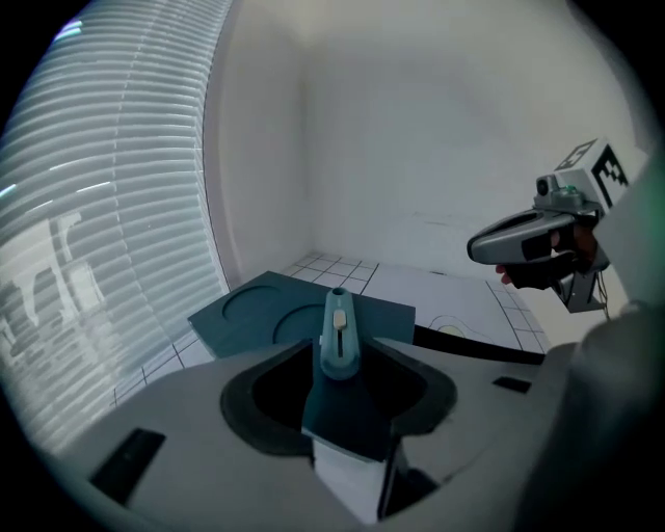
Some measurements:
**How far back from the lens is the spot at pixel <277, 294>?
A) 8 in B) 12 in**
A

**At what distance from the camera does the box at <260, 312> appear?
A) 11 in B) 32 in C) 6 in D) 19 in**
C

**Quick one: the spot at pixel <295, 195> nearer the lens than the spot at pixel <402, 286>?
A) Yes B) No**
B

